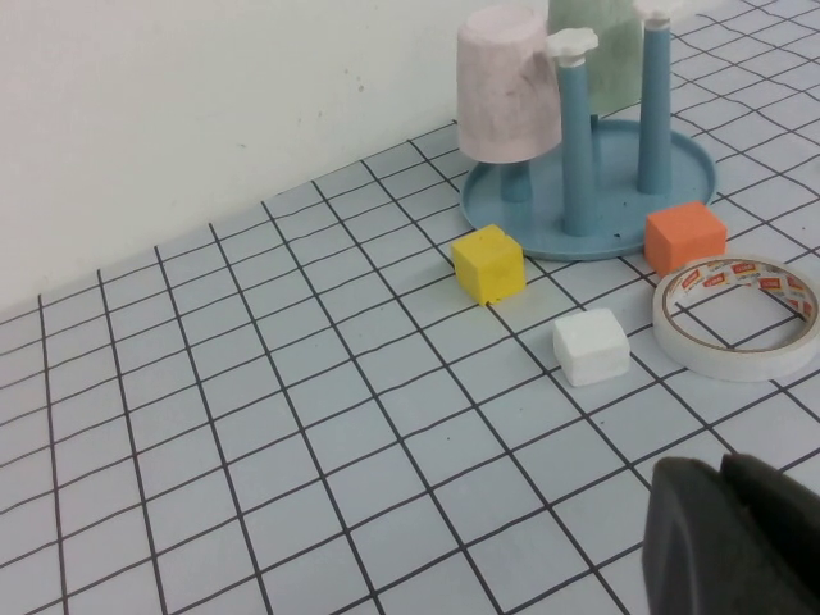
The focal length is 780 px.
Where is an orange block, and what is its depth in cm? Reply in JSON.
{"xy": [684, 233], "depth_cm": 48.0}
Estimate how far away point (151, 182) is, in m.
0.631
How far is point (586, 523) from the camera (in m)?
0.379
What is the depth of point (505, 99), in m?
0.519
